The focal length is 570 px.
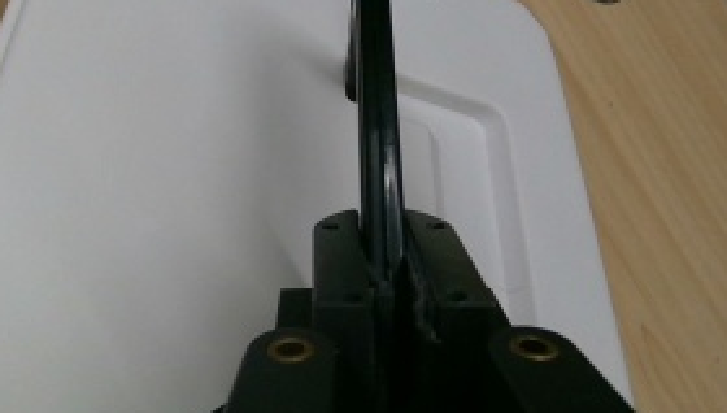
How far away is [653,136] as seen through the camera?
30.7 centimetres

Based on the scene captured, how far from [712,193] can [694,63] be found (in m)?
0.078

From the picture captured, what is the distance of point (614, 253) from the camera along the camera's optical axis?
0.909 ft

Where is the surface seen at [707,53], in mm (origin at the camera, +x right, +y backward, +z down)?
(199, -340, -89)

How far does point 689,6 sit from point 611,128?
0.111m

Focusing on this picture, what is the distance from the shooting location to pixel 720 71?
1.114 ft

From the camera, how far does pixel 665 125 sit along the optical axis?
0.313 meters

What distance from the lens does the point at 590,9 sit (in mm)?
316

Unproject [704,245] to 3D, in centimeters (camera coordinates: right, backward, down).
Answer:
(17.6, -30.0, 2.0)

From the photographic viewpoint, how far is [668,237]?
292 mm

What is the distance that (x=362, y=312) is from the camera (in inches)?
3.04

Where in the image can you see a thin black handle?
(377, 128)

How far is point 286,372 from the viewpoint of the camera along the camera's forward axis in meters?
0.065

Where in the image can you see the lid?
(105, 229)
